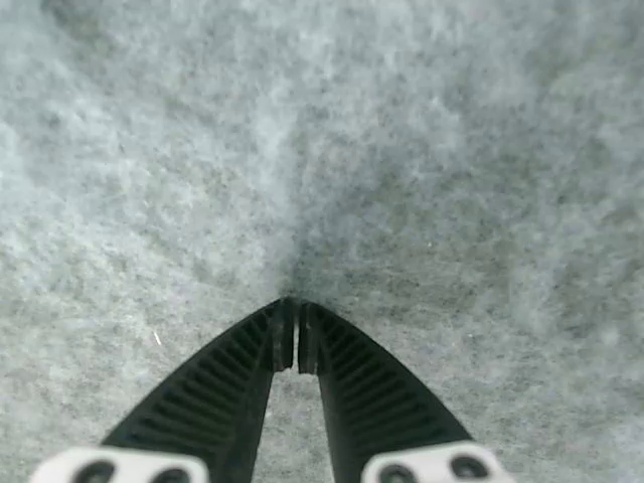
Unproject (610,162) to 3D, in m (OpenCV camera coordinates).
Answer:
(0.057, -0.016, 0.094)

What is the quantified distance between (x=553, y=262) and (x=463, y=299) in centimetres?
2.3

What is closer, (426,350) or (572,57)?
(572,57)

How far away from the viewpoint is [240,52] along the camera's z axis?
0.088 meters

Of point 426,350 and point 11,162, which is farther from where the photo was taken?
point 426,350

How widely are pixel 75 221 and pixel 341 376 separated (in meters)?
0.074

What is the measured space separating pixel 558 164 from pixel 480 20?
0.034 metres

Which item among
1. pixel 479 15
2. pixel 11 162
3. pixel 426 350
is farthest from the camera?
pixel 426 350

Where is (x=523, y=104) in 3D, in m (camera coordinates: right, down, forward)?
(0.037, -0.027, 0.089)

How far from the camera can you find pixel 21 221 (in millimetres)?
112

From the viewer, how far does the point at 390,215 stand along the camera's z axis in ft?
0.340

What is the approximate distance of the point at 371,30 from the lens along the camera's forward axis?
0.277ft

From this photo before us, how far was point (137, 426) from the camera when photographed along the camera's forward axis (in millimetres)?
82

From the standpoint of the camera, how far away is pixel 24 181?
4.16 inches

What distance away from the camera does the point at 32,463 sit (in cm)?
16.4

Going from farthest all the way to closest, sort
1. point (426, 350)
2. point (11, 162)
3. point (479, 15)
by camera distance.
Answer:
point (426, 350), point (11, 162), point (479, 15)

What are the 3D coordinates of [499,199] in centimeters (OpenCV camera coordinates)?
(3.7, -0.9, 10.0)

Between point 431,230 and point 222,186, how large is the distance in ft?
0.160

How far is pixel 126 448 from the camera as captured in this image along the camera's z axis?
0.077 m

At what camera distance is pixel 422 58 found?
0.086 m

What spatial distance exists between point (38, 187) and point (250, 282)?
0.054 m

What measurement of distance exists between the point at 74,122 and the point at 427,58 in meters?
0.074

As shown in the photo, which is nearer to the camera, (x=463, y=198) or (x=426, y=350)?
(x=463, y=198)
